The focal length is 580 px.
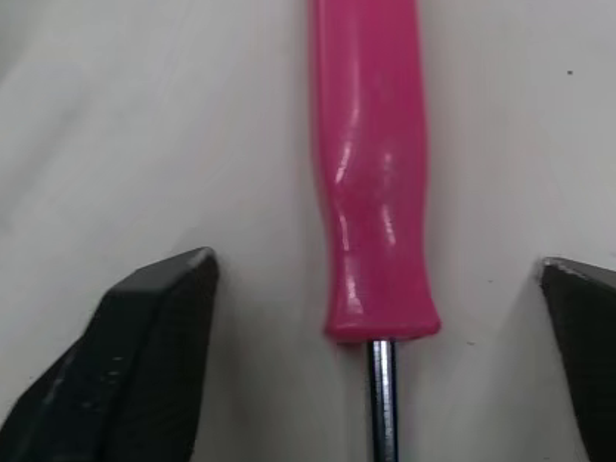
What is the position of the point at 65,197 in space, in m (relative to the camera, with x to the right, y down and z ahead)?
(-0.046, -0.006, 0.111)

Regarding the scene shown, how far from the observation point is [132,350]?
6.6 cm

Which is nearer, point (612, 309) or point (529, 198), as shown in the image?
point (612, 309)

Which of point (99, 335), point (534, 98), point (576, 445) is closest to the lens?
point (99, 335)

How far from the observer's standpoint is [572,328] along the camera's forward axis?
0.090m

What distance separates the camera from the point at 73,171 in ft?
0.368

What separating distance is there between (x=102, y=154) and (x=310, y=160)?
0.040m

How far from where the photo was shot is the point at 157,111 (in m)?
0.116

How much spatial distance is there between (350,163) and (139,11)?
62 mm

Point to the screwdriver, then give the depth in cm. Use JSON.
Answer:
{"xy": [367, 95], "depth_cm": 9.6}

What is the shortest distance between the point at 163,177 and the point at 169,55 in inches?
1.06

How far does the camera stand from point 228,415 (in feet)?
0.315

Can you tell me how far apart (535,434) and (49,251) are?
9.1cm

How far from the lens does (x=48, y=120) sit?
0.115 m

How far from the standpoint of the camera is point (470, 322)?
10.0cm

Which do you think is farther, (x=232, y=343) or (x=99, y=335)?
(x=232, y=343)

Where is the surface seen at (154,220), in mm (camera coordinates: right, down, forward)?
(-29, -2, 109)

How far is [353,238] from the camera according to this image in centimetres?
9.2
